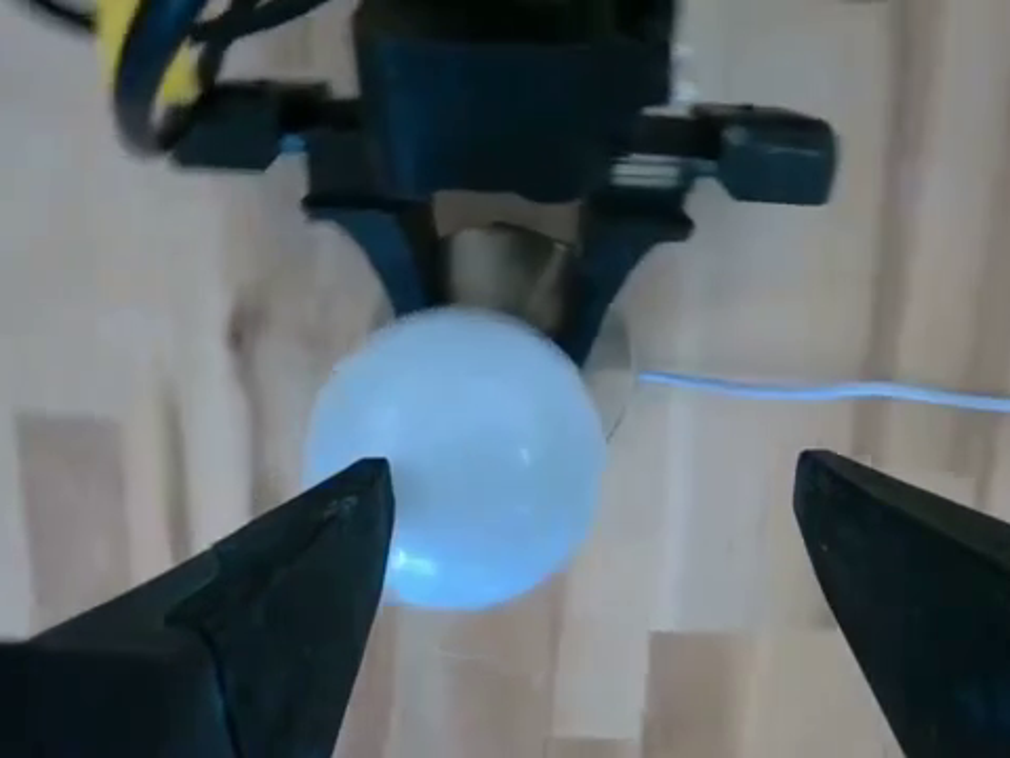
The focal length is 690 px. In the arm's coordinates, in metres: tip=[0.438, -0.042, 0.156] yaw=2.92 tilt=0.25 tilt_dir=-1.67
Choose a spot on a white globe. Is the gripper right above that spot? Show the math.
White globe: pixel (457, 399)
Going straight down, the gripper lands at: (588, 453)
Offset right in the picture ≈ -0.025 m
Offset up in the picture ≈ 0.013 m
Picture right, in the arm's axes = (cos(yaw), sin(yaw)) = (cos(2.92), sin(2.92)) = (-0.976, 0.220)
Picture up, in the arm's axes = (-sin(yaw), cos(yaw)) = (-0.220, -0.976)
Move = offset right × picture right + offset up × picture up = -0.025 × (-0.976, 0.220) + 0.013 × (-0.220, -0.976) = (0.022, -0.018) m
New position = tip + move = (0.438, -0.042) + (0.022, -0.018) = (0.460, -0.060) m
Distance to move = √(0.022² + (-0.018)²) = 0.028 m
Lined up (within 0.02 m)? 0.028 ≥ 0.02, so no
